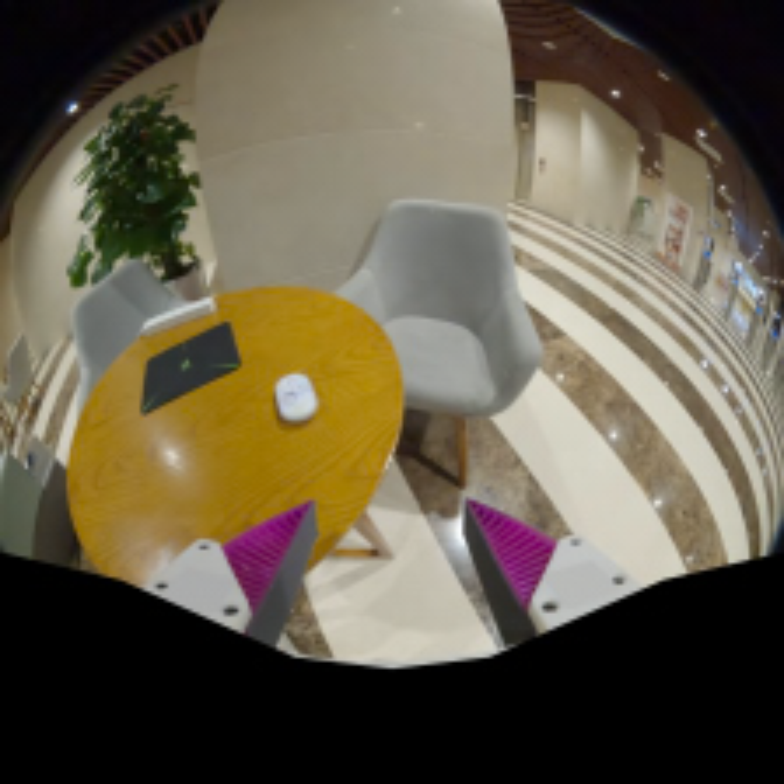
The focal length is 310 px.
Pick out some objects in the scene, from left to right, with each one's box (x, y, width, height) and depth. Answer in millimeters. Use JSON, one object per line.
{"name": "black mouse pad", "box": [140, 322, 102, 91], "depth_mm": 561}
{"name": "white rectangular box", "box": [140, 298, 77, 38], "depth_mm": 671}
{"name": "white computer mouse", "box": [276, 374, 42, 50], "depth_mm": 455}
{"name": "grey armchair", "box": [336, 200, 206, 286], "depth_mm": 1149}

